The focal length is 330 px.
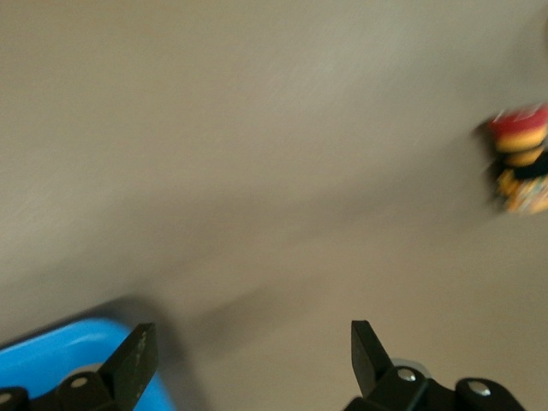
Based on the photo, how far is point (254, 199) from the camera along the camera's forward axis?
26.6 centimetres

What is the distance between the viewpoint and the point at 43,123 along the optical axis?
243 mm

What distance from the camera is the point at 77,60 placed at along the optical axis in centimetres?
23.9

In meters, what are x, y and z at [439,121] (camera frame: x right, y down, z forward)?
(0.133, -0.070, 0.268)

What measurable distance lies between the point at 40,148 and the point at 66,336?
140 mm

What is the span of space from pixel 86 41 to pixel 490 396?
11.78 inches

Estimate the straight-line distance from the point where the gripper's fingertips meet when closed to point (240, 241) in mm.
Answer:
113

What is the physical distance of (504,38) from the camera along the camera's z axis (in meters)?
0.262

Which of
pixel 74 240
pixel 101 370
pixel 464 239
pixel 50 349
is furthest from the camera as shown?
pixel 464 239

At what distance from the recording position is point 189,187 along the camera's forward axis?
260mm

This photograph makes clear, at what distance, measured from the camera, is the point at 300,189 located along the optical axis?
26.8 centimetres

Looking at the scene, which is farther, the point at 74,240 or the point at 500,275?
the point at 500,275

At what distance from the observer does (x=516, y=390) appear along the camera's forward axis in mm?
318

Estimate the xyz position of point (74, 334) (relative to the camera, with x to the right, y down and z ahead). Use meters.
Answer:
(-0.144, 0.091, 0.234)

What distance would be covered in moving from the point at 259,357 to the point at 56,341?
15.6 cm

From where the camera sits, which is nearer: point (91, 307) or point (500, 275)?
point (91, 307)

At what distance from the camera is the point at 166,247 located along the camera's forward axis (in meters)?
0.266

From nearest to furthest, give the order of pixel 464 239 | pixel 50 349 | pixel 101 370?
pixel 101 370
pixel 50 349
pixel 464 239

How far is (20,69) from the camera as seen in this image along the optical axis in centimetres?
23.6

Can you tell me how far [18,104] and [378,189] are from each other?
28.2 centimetres

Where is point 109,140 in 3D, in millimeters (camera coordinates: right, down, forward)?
(-126, -50, 250)

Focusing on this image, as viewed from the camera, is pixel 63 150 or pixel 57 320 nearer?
pixel 63 150

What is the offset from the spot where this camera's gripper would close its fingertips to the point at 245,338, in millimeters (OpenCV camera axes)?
(-16, 54, 122)

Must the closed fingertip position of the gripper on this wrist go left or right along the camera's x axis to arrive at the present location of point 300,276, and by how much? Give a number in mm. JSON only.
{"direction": "right", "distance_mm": 31}

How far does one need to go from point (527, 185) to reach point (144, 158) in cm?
29.8

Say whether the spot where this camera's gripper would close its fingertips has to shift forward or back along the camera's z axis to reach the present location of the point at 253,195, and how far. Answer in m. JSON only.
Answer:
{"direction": "forward", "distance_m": 0.102}

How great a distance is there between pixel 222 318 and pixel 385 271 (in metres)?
0.146
